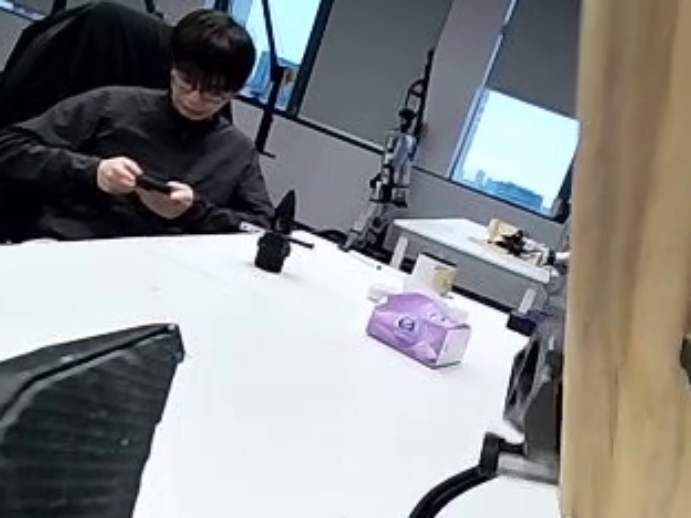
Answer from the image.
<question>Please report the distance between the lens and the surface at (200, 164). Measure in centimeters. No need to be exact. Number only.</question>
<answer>169</answer>
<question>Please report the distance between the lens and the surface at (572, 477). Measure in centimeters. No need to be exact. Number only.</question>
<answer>13</answer>
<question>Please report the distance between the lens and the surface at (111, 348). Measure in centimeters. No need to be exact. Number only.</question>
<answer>9</answer>
